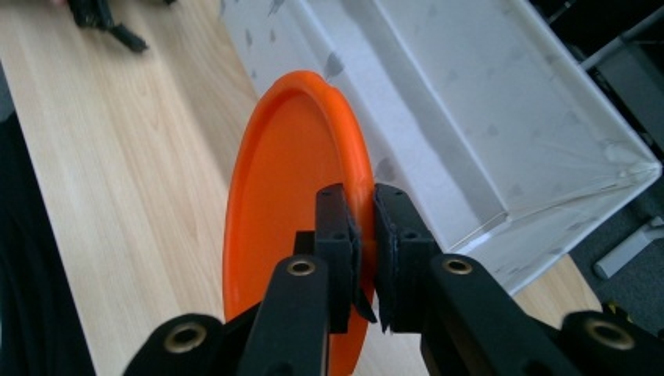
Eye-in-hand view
Give me the depth of the point at [41, 224]. ~15.9in
Could you work out the distance between the point at [55, 173] and the plate @ [290, 188]? ~12.2in
Please tell me whether the point at [578, 301] or the plate @ [290, 188] is farther from the camera. the point at [578, 301]
how far between the point at [578, 301] and the point at [39, 296] ~27.0in
I'd like the distance from the camera to the point at [55, 173]. ~14.1in
Which is nearest the camera out of the point at [473, 110] and the point at [198, 224]? the point at [198, 224]
